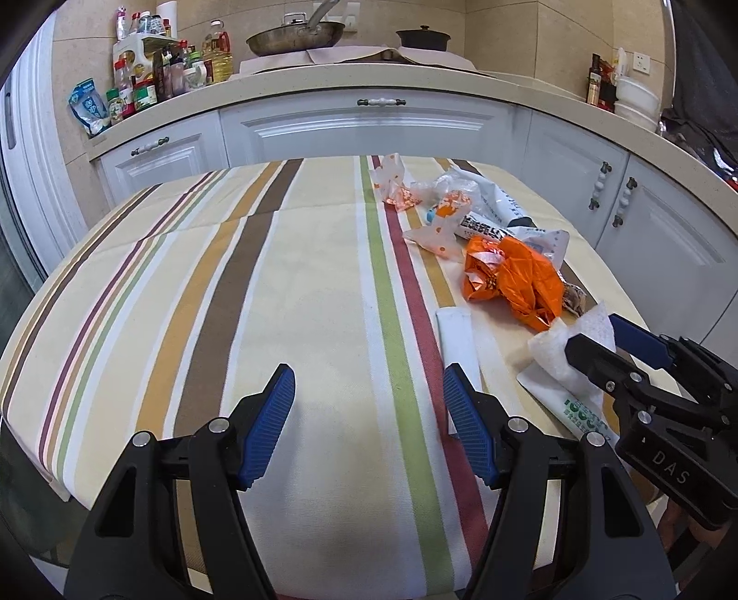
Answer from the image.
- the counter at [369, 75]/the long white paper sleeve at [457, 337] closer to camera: The long white paper sleeve
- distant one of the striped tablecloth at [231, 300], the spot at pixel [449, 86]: The spot at pixel [449, 86]
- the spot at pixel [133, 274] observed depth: 220 mm
